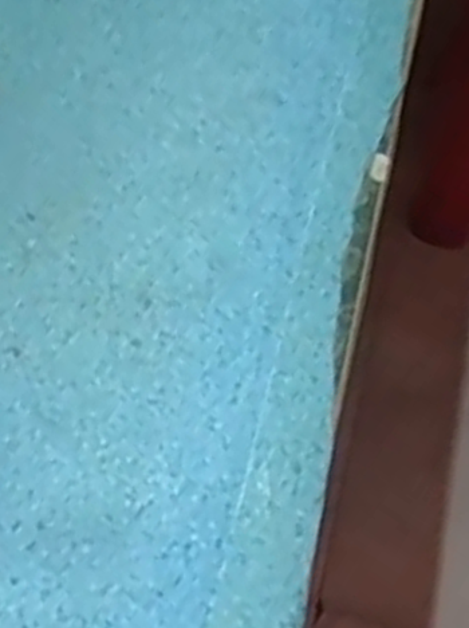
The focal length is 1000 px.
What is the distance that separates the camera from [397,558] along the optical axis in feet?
3.613

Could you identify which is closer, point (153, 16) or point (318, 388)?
point (318, 388)

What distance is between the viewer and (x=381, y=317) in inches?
48.30

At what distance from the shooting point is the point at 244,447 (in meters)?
0.366

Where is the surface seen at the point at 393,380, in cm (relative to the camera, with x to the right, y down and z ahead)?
(18.2, 7.6, 118.9)

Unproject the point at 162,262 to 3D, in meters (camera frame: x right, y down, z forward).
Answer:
(-0.029, -0.021, 0.406)

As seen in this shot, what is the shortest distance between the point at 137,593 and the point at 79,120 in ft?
0.706

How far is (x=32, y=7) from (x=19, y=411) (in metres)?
0.226

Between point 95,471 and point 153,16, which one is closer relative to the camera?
point 95,471

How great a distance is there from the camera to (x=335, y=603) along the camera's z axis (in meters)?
1.067

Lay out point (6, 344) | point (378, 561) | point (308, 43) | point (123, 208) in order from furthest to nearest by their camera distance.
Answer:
point (378, 561)
point (308, 43)
point (123, 208)
point (6, 344)

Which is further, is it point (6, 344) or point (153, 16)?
point (153, 16)

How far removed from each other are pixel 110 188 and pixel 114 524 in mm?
150

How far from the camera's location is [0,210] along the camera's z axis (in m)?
0.414

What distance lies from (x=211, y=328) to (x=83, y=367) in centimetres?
5.2

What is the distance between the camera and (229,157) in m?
0.441

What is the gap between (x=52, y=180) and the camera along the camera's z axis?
42.5cm

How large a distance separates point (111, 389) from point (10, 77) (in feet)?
0.563

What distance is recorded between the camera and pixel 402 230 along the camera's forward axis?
1307 mm

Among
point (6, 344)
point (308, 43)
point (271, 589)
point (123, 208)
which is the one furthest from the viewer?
point (308, 43)

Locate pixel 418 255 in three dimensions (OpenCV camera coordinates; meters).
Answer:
(0.231, -0.075, 1.293)

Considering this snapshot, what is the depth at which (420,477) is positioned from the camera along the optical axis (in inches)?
45.45

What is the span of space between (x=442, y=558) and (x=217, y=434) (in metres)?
0.816
